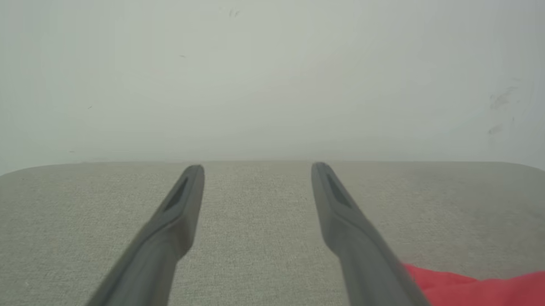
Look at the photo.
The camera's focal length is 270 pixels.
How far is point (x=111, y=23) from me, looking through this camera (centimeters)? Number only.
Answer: 51.9
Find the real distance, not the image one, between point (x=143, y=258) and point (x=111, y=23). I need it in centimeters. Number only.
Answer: 60.5
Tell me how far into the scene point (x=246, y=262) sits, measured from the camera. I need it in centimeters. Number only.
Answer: 27.3
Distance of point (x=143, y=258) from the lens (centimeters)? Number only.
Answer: 6.6
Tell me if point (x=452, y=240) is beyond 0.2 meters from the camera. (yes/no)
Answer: yes
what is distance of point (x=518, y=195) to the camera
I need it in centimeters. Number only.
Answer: 43.6
